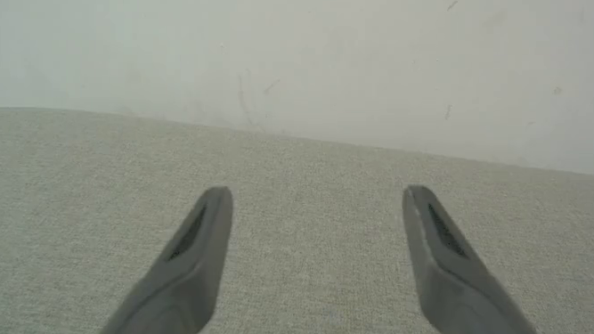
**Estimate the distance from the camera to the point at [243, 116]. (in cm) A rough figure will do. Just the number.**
60

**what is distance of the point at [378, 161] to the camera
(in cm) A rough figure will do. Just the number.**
37

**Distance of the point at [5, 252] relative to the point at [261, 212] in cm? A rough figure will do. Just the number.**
16

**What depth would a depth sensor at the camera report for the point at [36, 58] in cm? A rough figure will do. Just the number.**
60

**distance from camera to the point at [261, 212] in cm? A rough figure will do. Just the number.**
31

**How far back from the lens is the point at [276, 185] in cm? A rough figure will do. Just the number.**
34

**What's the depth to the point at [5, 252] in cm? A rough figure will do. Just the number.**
28

